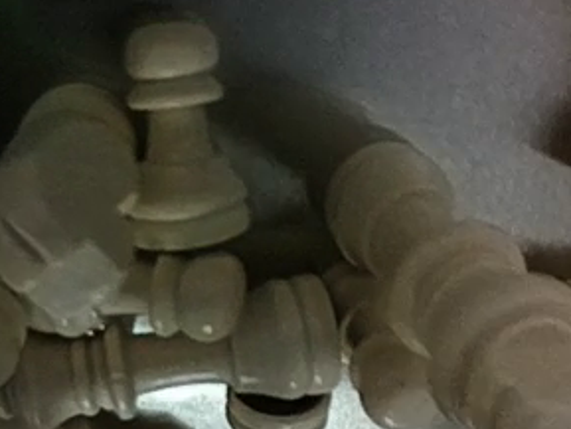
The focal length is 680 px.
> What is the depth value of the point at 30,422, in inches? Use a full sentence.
The point at 30,422 lies at roughly 3.5 in from the camera.
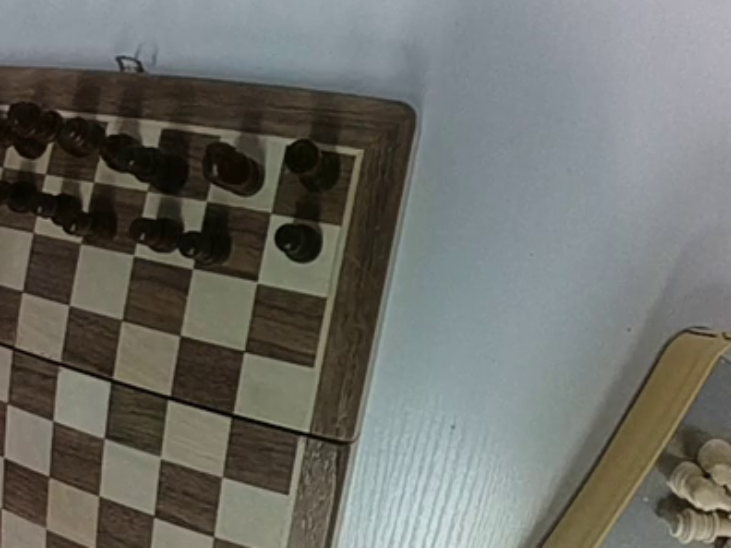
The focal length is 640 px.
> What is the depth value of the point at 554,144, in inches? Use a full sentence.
The point at 554,144 lies at roughly 10.7 in from the camera.
